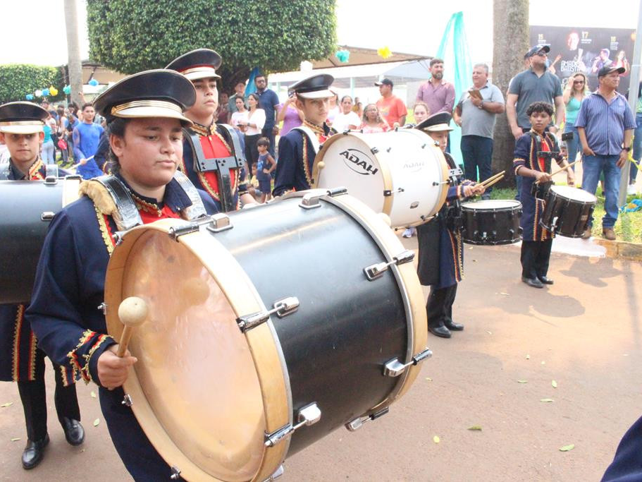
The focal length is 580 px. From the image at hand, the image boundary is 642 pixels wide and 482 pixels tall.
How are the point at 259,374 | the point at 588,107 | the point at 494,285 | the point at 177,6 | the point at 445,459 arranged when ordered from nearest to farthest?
the point at 259,374 → the point at 445,459 → the point at 494,285 → the point at 588,107 → the point at 177,6

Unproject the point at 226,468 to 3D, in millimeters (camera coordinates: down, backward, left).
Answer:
(671, -1706, 278)

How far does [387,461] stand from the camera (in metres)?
3.17

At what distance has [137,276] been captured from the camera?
186 cm

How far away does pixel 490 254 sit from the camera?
7.17m

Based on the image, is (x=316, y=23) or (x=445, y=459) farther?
(x=316, y=23)

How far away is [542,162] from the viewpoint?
18.8 feet

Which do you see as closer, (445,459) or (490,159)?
(445,459)

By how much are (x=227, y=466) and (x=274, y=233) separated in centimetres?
70

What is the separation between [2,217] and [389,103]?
817 centimetres

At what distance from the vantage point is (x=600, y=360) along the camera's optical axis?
167 inches

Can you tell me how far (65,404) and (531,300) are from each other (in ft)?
13.5

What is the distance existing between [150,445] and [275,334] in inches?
31.5

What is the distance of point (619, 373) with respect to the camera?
13.2 feet

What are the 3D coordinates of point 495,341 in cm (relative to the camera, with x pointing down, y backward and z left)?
(81, -463, -140)

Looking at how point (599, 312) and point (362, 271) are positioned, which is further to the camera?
point (599, 312)

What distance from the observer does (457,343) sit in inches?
183

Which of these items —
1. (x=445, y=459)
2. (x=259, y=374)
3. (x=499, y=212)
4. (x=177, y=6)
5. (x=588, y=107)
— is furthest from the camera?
(x=177, y=6)

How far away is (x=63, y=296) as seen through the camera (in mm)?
1941

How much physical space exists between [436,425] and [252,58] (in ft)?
41.0

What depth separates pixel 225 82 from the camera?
15.9 m

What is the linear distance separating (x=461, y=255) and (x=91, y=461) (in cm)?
308

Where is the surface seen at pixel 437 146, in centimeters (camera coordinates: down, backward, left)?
(-74, -452, -91)
